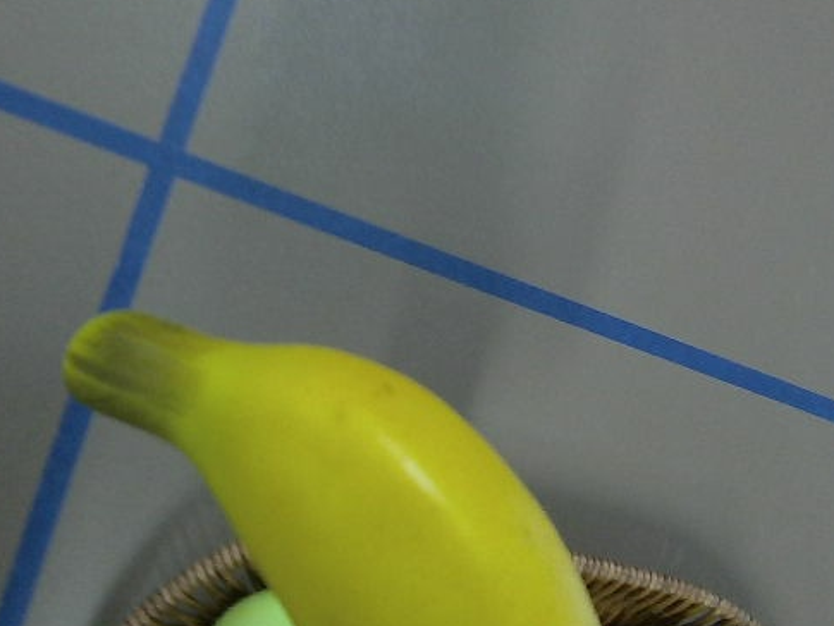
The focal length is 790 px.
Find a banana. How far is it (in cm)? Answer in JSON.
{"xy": [427, 582], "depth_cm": 9.9}
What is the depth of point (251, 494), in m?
0.11
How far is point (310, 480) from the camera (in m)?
0.10
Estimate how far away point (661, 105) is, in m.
0.36
